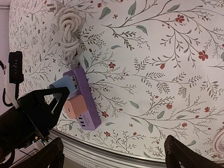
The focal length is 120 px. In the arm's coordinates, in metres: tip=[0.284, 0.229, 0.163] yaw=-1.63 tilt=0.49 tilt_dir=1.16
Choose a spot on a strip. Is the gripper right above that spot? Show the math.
Strip: pixel (92, 111)
Where the gripper would land: (149, 90)
Offset right in the picture ≈ -0.126 m
Offset up in the picture ≈ -0.064 m
Picture right, in the arm's axes = (cos(yaw), sin(yaw)) = (cos(-1.63), sin(-1.63)) = (-0.059, -0.998)
Picture up, in the arm's axes = (-sin(yaw), cos(yaw)) = (0.998, -0.059)
Move = offset right × picture right + offset up × picture up = -0.126 × (-0.059, -0.998) + (-0.064) × (0.998, -0.059) = (-0.056, 0.130) m
New position = tip + move = (0.284, 0.229) + (-0.056, 0.130) = (0.228, 0.359) m
Distance to move = √((-0.056)² + 0.130²) = 0.142 m
Lined up (within 0.02 m)? 0.142 ≥ 0.02, so no
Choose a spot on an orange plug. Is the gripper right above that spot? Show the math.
Orange plug: pixel (75, 107)
Where the gripper would land: (149, 90)
Offset right in the picture ≈ -0.134 m
Offset up in the picture ≈ -0.034 m
Picture right, in the arm's axes = (cos(yaw), sin(yaw)) = (cos(-1.63), sin(-1.63)) = (-0.059, -0.998)
Picture up, in the arm's axes = (-sin(yaw), cos(yaw)) = (0.998, -0.059)
Move = offset right × picture right + offset up × picture up = -0.134 × (-0.059, -0.998) + (-0.034) × (0.998, -0.059) = (-0.026, 0.136) m
New position = tip + move = (0.284, 0.229) + (-0.026, 0.136) = (0.258, 0.365) m
Distance to move = √((-0.026)² + 0.136²) = 0.138 m
Lined up (within 0.02 m)? 0.138 ≥ 0.02, so no
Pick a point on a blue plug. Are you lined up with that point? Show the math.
Blue plug: pixel (66, 80)
Where the gripper would land: (149, 90)
Offset right in the picture ≈ -0.153 m
Offset up in the picture ≈ 0.021 m
Picture right, in the arm's axes = (cos(yaw), sin(yaw)) = (cos(-1.63), sin(-1.63)) = (-0.059, -0.998)
Picture up, in the arm's axes = (-sin(yaw), cos(yaw)) = (0.998, -0.059)
Move = offset right × picture right + offset up × picture up = -0.153 × (-0.059, -0.998) + 0.021 × (0.998, -0.059) = (0.030, 0.151) m
New position = tip + move = (0.284, 0.229) + (0.030, 0.151) = (0.314, 0.380) m
Distance to move = √(0.030² + 0.151²) = 0.154 m
Lined up (within 0.02 m)? 0.154 ≥ 0.02, so no
